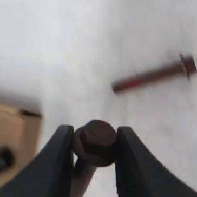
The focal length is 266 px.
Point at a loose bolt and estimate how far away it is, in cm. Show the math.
Pixel: (156, 74)
Opposite edges: (120, 79), (195, 64)
Span in the image = √((195 - 120)² + (79 - 64)²) = 76 px
True span ≈ 6.8 cm
Distance = focal length · true span / span in the image = 266 · 6.8 / 76 = 23.8 cm
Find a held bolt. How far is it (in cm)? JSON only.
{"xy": [94, 142], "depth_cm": 10.8}
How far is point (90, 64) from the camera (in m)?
0.268
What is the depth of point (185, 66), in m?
0.227
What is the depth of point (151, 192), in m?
0.068
